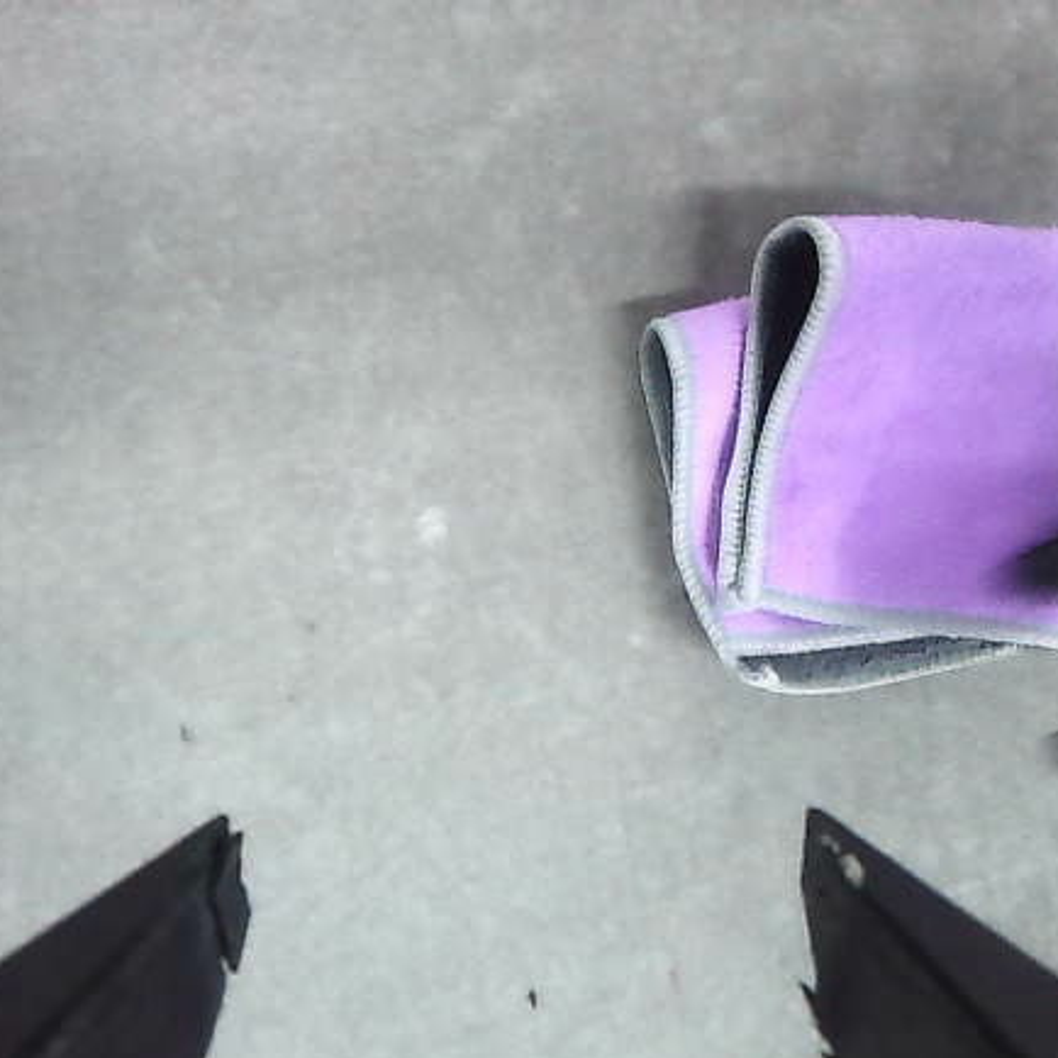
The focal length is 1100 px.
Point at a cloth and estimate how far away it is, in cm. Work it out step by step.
Pixel: (866, 425)
Edge pixels: (864, 218), (864, 686)
Apparent size = 686 - 218 = 468 px
True size ≈ 13.5 cm
Depth = focal length · true size / apparent size = 1100 · 13.5 / 468 = 31.7 cm
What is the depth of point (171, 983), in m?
0.101
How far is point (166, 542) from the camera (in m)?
0.294
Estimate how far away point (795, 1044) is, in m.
0.346
